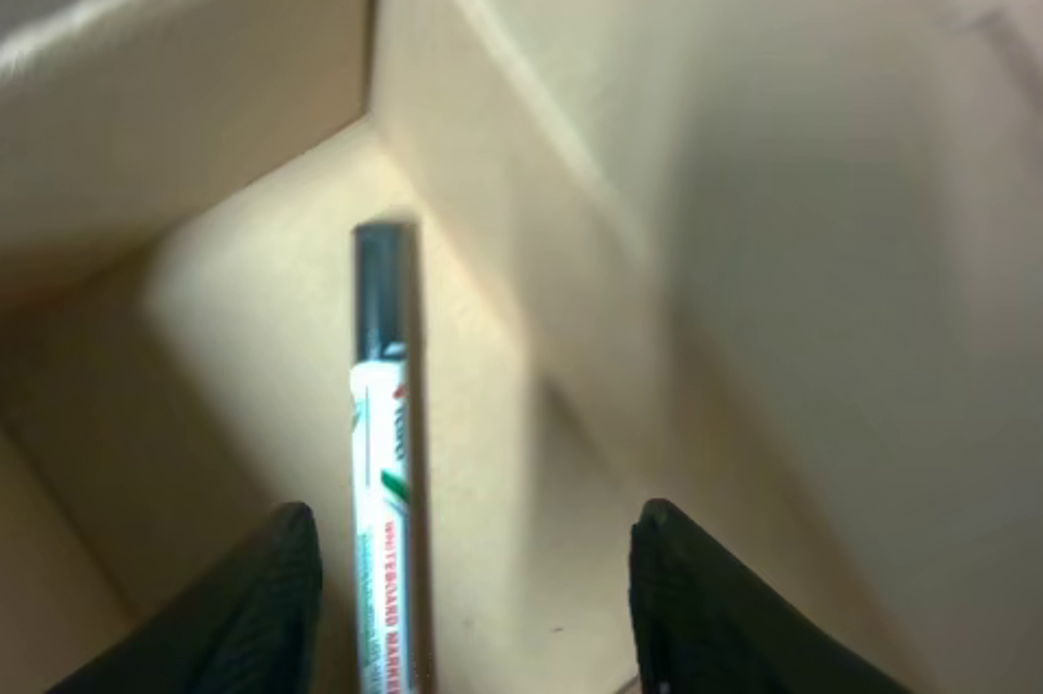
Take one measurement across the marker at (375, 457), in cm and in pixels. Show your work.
Actual size: about 1.5 cm
Opposite edges: (354, 458), (411, 457)
Apparent size = sqrt((411 - 354)^2 + (458 - 457)^2) = 57 px
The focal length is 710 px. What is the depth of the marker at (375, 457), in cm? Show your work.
Distance = focal length * actual size / apparent size = 710 * 1.5 / 57 = 18.7 cm
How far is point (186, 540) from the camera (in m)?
0.191
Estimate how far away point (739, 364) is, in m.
0.118
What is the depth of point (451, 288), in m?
0.209
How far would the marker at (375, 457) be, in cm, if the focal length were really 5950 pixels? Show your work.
Distance = focal length * actual size / apparent size = 5950 * 1.5 / 57 = 156.6 cm
